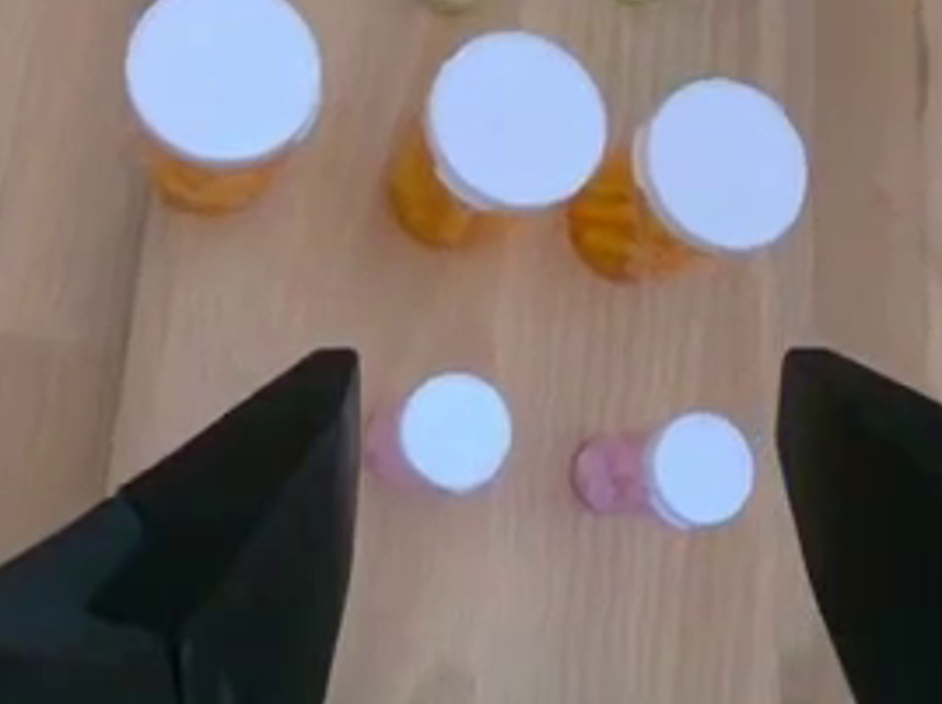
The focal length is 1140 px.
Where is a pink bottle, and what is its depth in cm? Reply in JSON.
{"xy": [670, 474], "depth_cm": 27.2}
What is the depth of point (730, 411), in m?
0.348
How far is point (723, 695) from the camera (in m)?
0.325
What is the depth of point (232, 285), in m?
0.319
